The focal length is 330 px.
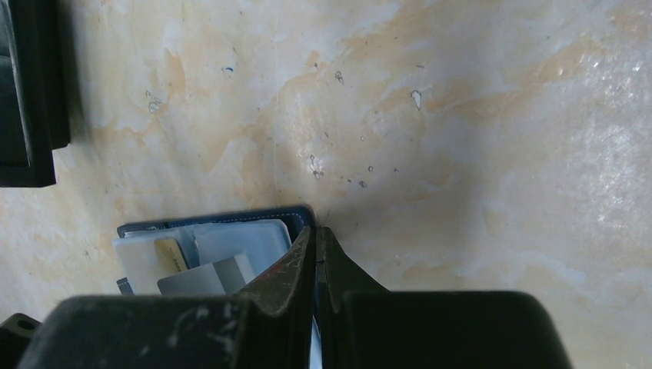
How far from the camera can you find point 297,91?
0.443 ft

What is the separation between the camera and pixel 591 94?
0.093 metres

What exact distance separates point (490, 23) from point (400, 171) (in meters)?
0.055

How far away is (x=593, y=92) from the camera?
0.093 metres

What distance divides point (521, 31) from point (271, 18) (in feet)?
0.290

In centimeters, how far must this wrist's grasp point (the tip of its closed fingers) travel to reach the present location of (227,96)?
7.4

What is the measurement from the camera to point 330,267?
9.6 cm

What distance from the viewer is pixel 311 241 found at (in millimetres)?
123

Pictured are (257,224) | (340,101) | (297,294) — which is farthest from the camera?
(257,224)

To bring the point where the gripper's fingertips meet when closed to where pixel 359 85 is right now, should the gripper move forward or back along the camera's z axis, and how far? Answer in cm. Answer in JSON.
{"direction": "back", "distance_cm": 2.6}

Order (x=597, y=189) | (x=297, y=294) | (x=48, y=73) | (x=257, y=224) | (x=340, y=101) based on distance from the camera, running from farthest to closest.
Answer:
(x=48, y=73) → (x=257, y=224) → (x=340, y=101) → (x=597, y=189) → (x=297, y=294)

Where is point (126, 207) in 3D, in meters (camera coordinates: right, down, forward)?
(-0.134, 0.014, 0.221)

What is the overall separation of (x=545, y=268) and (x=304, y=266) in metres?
0.084

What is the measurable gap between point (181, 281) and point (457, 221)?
5.78 inches

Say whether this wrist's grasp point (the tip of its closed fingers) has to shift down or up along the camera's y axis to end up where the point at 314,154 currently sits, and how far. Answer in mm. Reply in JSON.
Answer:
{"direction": "up", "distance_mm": 34}

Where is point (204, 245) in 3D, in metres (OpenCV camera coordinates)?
(-0.069, 0.033, 0.187)

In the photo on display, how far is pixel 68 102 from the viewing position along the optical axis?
0.695ft

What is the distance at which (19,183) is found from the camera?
193mm

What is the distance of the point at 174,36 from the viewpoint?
0.155 m

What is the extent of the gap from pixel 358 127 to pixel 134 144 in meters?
0.142

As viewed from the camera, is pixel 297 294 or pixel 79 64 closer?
pixel 297 294

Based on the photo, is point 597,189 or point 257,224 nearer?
point 597,189

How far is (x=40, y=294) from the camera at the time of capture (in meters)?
0.351

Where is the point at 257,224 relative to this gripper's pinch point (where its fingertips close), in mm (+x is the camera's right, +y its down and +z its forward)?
(-30, -2, 16)

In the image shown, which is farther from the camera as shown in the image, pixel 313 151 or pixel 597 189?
pixel 313 151

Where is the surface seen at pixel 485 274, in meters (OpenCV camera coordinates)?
(0.060, 0.033, 0.124)

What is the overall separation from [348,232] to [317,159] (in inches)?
1.37
